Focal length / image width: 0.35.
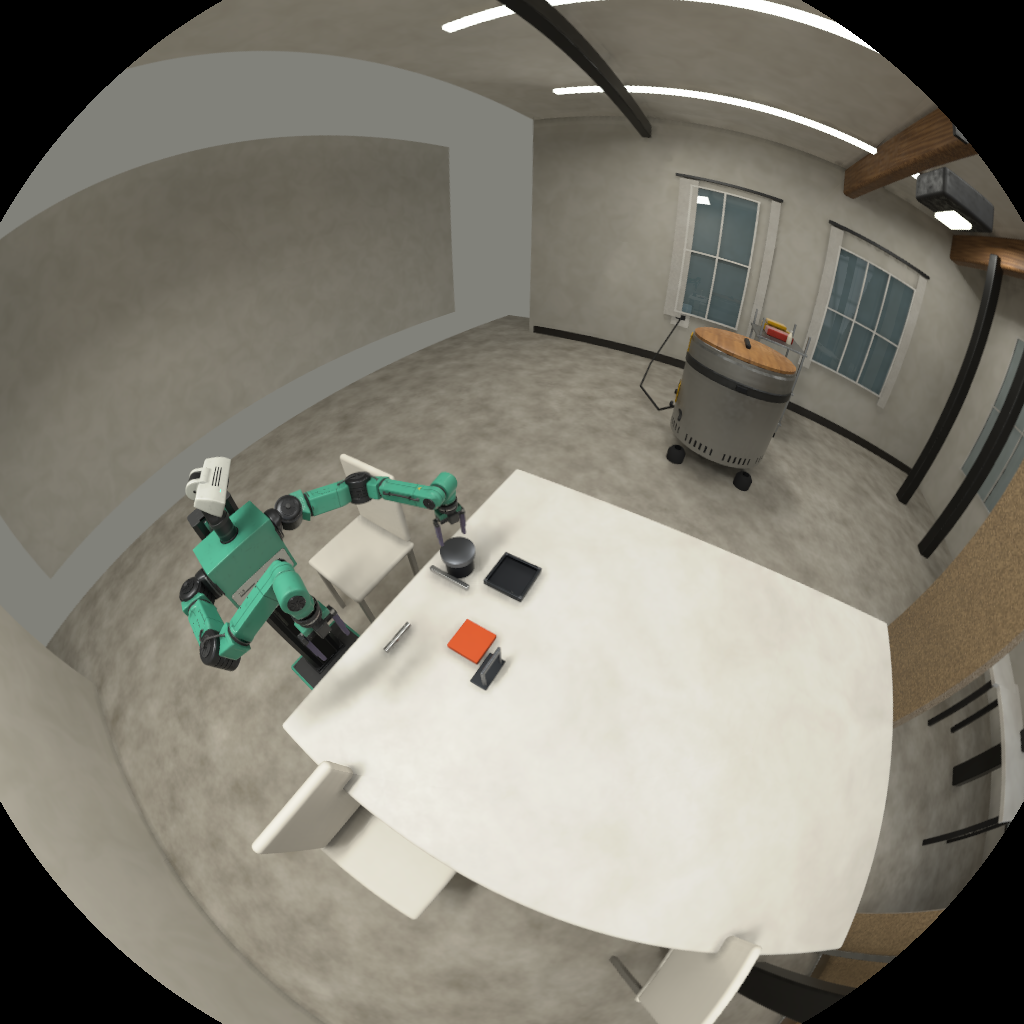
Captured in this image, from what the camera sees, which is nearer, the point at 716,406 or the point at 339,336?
the point at 716,406

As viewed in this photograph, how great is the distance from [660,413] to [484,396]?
2101mm

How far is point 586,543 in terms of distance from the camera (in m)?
1.434

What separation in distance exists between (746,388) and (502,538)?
229.7 centimetres

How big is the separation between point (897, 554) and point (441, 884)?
4765 millimetres

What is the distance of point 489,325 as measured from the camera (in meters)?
6.474

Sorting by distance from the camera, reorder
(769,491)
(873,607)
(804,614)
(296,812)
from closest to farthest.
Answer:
(296,812) → (804,614) → (873,607) → (769,491)

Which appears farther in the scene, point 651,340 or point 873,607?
point 651,340

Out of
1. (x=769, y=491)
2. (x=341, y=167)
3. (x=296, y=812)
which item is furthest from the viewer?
(x=341, y=167)

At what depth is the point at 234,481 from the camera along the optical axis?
2943mm

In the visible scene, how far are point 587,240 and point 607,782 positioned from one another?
21.006ft

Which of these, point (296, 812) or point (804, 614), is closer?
point (296, 812)

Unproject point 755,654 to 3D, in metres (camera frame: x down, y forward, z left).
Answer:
(0.531, 1.030, -0.907)

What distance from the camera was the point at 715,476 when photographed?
9.833ft

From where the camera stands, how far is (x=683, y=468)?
306.8 cm

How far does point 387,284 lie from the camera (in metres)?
5.579

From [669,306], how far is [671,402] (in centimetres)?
280.3

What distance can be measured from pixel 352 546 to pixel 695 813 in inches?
74.63

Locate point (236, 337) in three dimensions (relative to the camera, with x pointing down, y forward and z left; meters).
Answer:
(-2.537, 3.610, 4.005)

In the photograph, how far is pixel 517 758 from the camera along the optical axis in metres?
0.845

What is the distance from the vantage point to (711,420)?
2.610 m

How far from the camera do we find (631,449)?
10.701 ft

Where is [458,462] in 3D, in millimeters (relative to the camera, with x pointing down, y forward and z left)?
(-436, 3077, 471)
